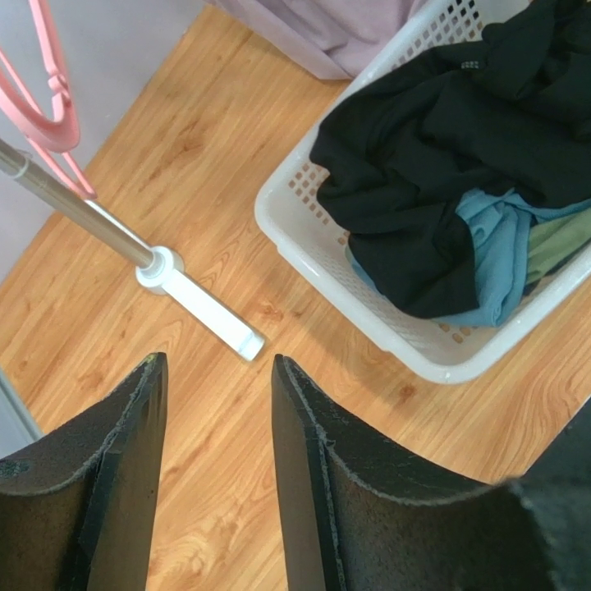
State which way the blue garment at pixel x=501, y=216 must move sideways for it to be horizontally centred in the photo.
Left
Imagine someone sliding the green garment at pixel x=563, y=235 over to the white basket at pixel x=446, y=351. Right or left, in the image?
Left
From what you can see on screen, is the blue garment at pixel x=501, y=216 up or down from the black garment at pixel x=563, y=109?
Down
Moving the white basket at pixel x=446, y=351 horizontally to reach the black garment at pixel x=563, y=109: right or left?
Right
